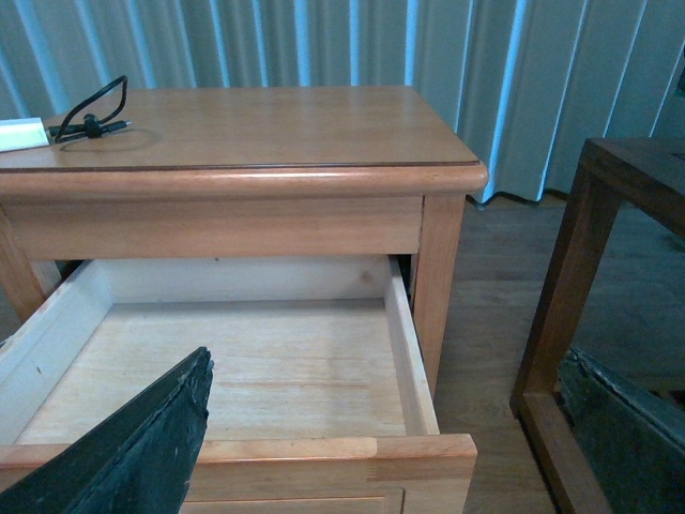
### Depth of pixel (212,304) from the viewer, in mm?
519 mm.

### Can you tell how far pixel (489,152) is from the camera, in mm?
1427 mm.

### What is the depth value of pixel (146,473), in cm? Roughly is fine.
7 cm.

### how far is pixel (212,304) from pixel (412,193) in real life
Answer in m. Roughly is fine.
0.29 m.

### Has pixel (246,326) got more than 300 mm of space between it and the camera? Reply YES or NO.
YES.

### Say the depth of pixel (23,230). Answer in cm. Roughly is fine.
39 cm.

